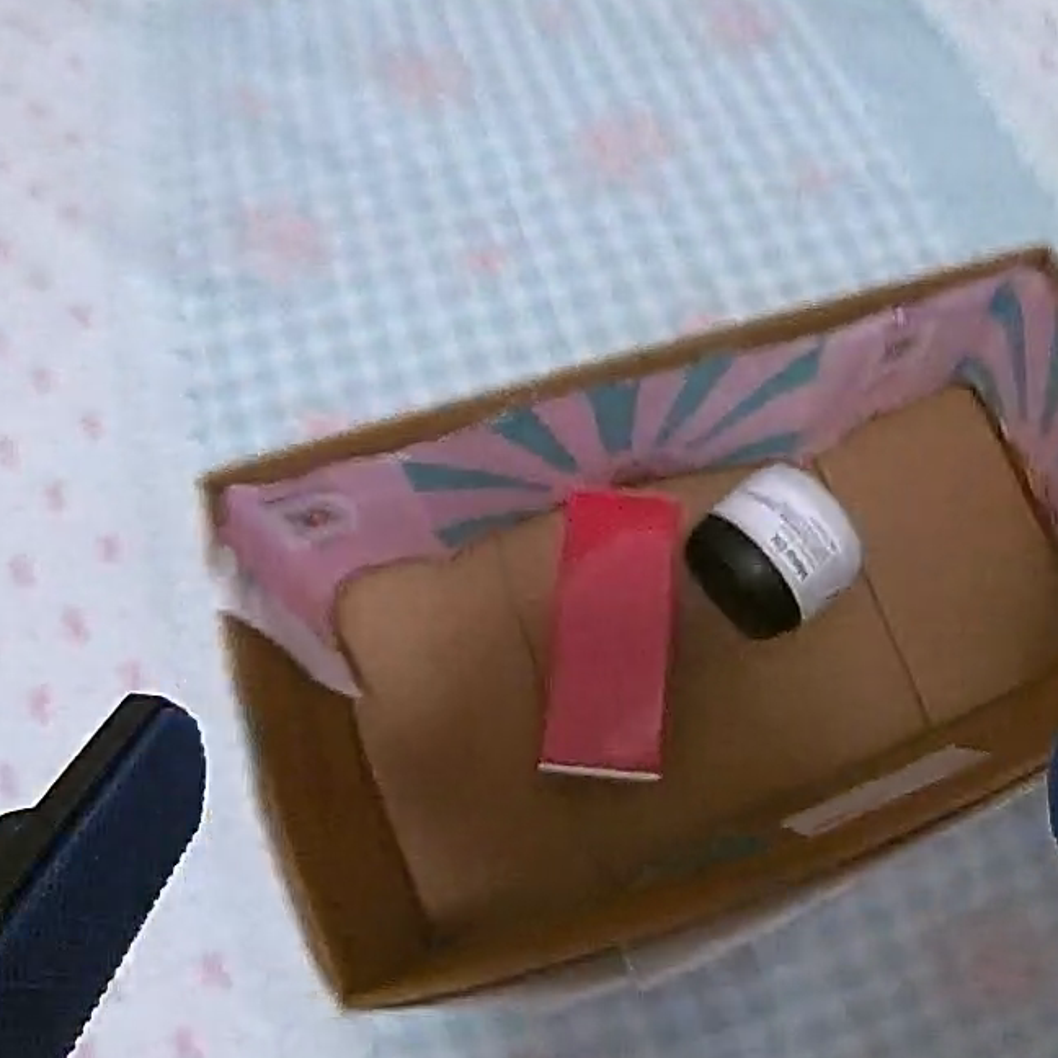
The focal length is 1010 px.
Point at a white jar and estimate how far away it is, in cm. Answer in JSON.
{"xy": [774, 552], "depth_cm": 33.0}
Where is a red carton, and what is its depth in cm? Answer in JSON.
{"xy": [611, 637], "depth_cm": 32.9}
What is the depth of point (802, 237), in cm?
43.5
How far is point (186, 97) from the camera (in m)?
0.457
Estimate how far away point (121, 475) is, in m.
0.376
